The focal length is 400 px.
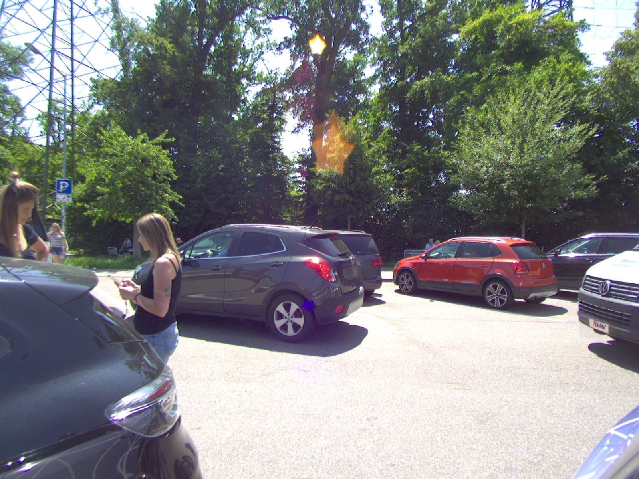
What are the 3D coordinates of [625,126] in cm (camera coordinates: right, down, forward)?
(1603, -573, 2142)

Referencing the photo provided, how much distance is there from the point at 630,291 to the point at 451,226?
65.2 ft

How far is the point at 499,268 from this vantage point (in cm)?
847

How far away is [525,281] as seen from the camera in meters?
8.07

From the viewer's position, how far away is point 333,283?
5542 mm

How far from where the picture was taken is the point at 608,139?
21848 mm

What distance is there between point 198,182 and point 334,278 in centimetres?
2151

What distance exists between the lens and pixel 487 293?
28.3ft

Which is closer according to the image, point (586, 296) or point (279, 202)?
point (586, 296)

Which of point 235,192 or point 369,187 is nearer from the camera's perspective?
point 369,187

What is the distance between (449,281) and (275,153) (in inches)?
761

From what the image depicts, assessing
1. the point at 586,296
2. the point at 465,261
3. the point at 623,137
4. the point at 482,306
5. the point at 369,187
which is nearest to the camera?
the point at 586,296

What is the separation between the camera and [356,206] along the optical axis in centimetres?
1845

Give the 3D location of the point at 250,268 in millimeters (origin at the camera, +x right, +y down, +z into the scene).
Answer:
(-1030, 409, 5848)

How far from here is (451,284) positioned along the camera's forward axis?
9.36 m

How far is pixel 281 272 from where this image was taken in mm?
5614

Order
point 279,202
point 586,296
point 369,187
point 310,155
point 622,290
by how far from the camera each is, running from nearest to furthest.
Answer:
point 622,290 → point 586,296 → point 369,187 → point 279,202 → point 310,155

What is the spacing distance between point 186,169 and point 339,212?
13828 millimetres

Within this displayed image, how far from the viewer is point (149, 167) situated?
18329mm

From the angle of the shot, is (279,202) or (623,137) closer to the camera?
(623,137)

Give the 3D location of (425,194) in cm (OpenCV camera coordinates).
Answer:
(649, -267, 2474)

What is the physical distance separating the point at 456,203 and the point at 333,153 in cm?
674

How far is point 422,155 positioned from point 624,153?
32.8ft
